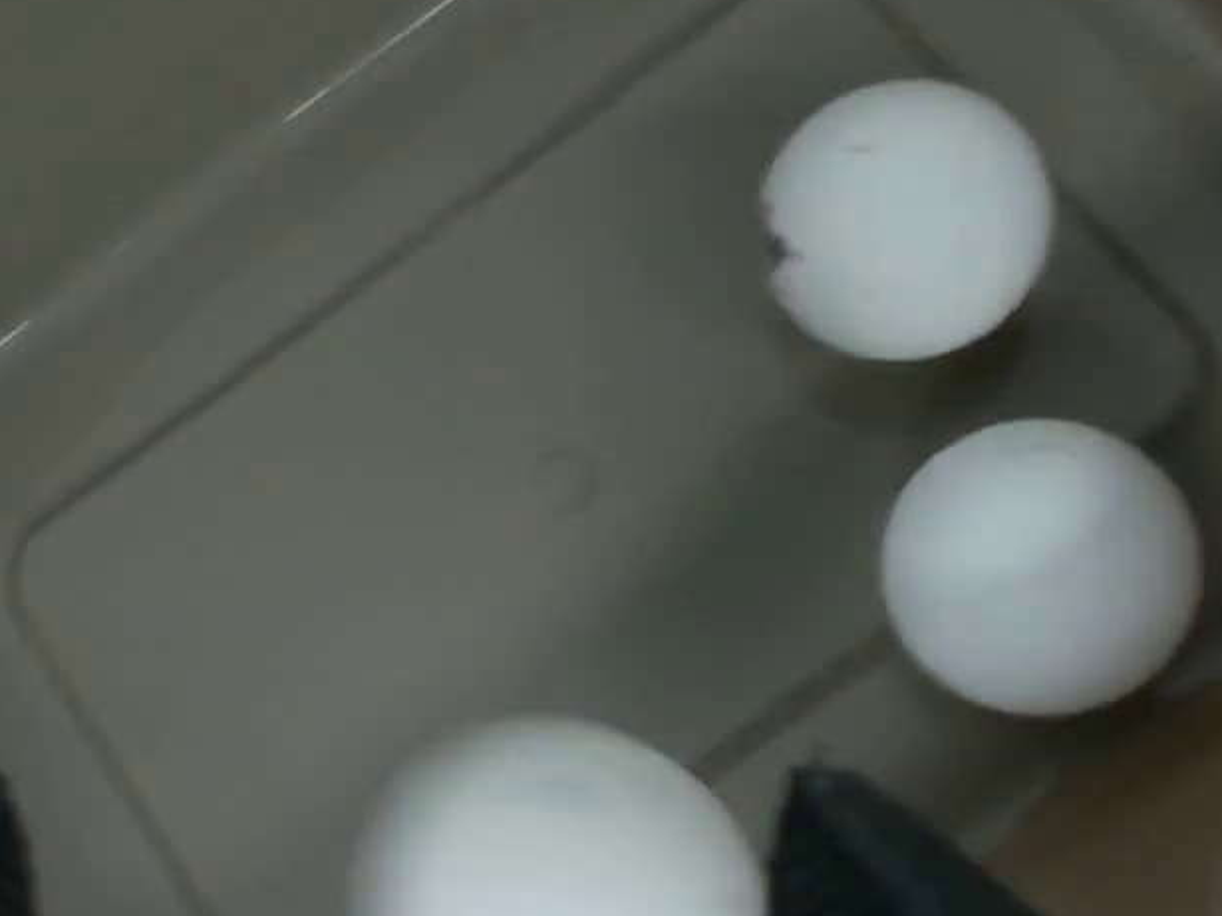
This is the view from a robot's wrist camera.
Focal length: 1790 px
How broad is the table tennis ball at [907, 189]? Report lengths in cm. 4.0
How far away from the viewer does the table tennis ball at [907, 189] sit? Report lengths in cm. 25.2
